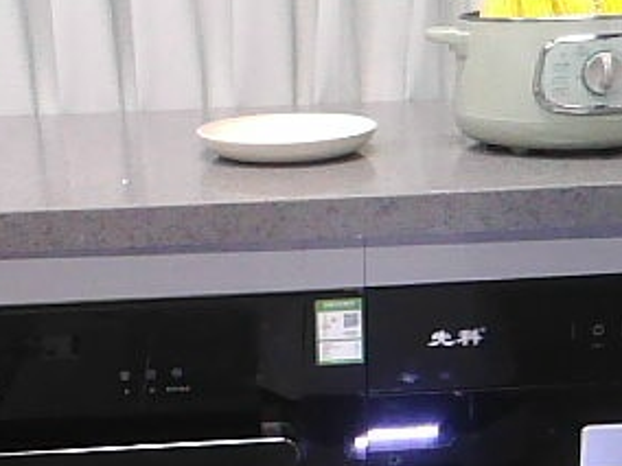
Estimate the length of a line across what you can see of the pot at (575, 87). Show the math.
Physical span ≈ 12.3 cm
Edges: (573, 19), (578, 148)
Span in the image = √((578 - 573)² + (148 - 19)²) = 129 px
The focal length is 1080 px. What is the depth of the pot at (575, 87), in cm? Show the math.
Depth = focal length × physical span / span in the image = 1080 × 12.3 / 129 = 103.0 cm
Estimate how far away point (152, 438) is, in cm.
105.9
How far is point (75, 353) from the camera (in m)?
1.026
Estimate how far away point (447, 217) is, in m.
0.986
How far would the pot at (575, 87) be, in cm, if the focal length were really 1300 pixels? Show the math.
Depth = focal length × physical span / span in the image = 1300 × 12.3 / 129 = 124.0 cm
